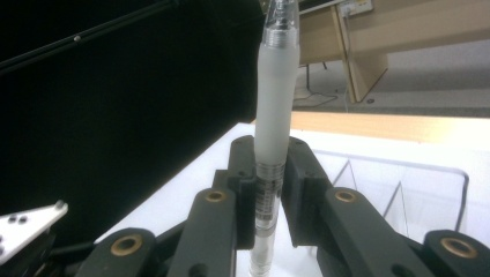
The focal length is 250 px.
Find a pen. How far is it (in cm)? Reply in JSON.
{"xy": [275, 104], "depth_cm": 7.3}
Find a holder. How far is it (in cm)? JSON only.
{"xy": [439, 186], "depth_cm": 28.3}
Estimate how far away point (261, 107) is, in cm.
7.6
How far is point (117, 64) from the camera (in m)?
1.121
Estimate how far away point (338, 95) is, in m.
1.961
